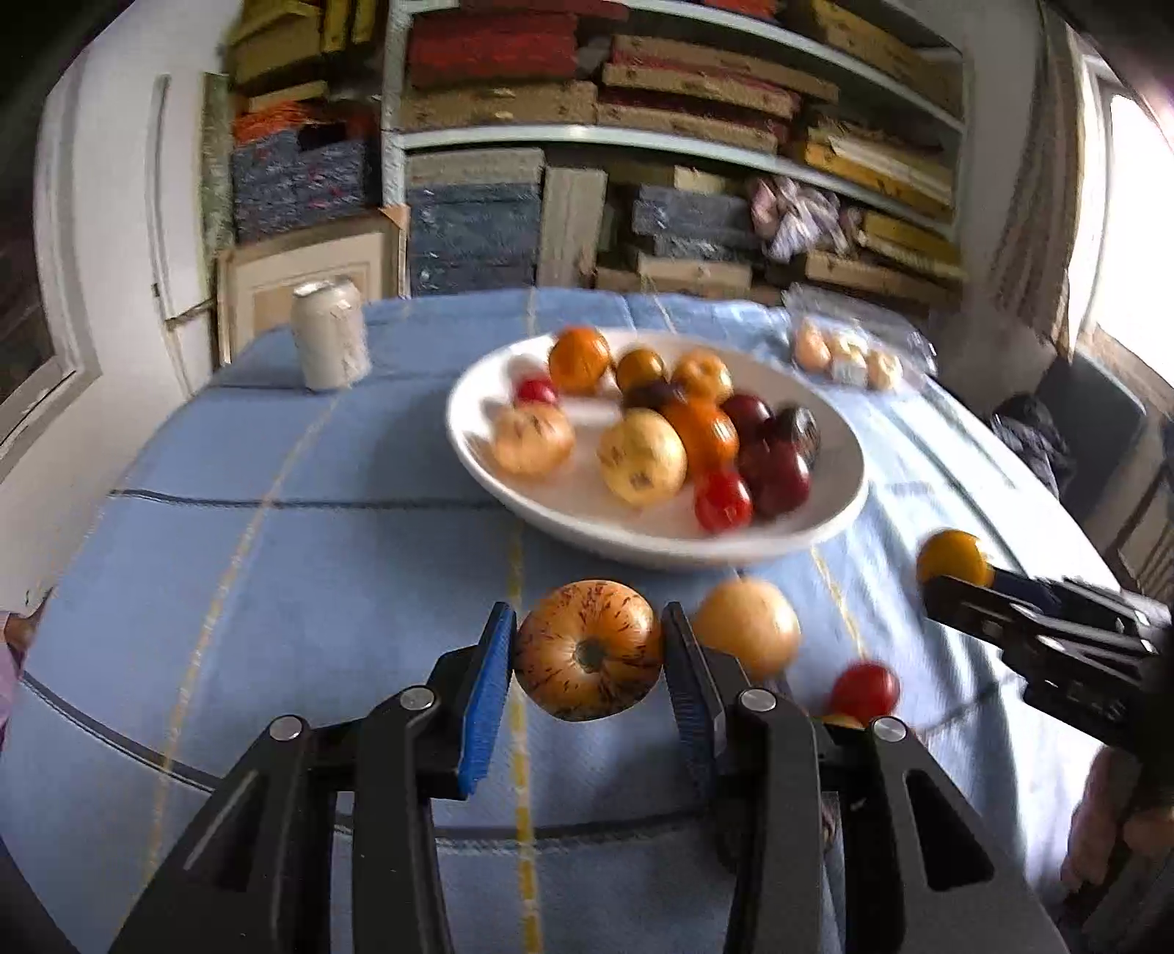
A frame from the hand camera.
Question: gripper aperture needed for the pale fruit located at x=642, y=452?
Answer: approx. 4.1 centimeters

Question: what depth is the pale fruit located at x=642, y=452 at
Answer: approx. 20.5 centimeters

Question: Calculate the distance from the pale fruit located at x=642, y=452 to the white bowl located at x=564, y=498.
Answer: approx. 5.1 centimeters

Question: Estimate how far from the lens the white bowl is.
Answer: approx. 23.2 centimeters

